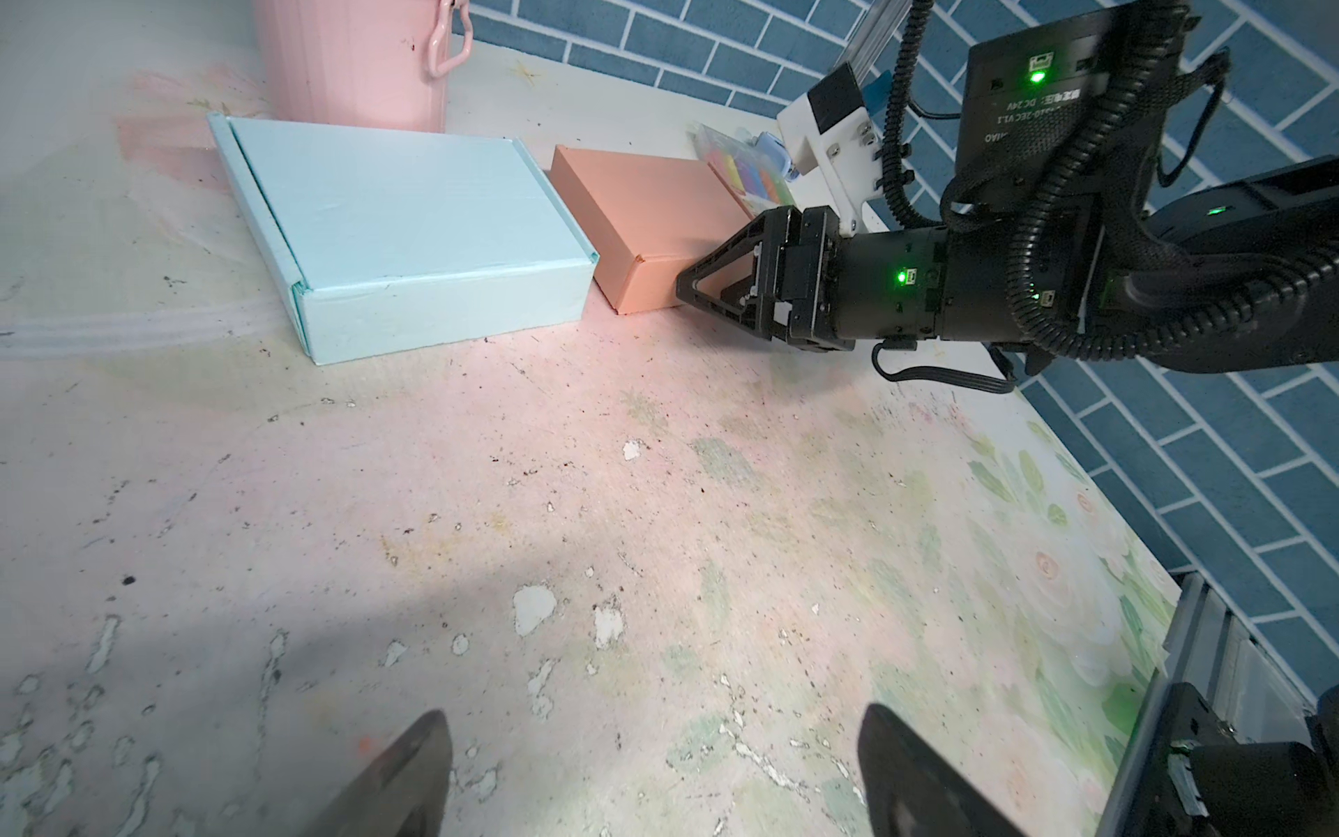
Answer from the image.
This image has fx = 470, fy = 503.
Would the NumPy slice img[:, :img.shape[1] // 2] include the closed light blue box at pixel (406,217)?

yes

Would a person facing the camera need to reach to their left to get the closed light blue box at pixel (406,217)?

no

